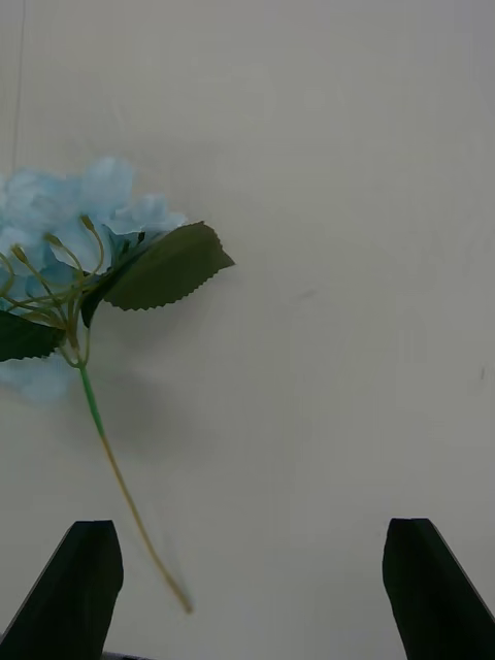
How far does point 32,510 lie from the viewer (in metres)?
0.298

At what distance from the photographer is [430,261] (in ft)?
0.856

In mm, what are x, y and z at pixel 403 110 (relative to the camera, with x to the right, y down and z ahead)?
(102, -140, 255)

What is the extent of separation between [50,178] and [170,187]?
0.094 meters

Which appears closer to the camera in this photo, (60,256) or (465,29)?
(60,256)

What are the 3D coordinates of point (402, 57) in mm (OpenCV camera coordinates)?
(101, -173, 252)

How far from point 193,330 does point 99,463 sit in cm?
11.9

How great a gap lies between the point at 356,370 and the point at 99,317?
179 millimetres

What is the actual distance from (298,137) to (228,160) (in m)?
0.048

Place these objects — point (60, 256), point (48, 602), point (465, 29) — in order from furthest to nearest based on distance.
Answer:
point (465, 29) → point (60, 256) → point (48, 602)

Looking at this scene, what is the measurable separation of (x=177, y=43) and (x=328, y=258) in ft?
0.564

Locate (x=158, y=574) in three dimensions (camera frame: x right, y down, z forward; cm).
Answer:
(-6.1, 17.9, 29.4)

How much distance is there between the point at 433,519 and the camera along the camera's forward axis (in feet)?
0.899

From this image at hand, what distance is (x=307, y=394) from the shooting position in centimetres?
27.4

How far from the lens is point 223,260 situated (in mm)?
271

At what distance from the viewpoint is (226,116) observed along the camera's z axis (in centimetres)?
26.4

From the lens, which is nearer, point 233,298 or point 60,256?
point 60,256

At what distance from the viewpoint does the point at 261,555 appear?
0.286 m

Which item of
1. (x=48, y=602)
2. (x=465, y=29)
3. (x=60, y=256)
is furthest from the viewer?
(x=465, y=29)

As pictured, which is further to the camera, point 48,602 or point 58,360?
point 58,360

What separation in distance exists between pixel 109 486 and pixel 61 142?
0.243 metres

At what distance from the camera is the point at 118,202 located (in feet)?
0.666

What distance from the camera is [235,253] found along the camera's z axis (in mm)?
271
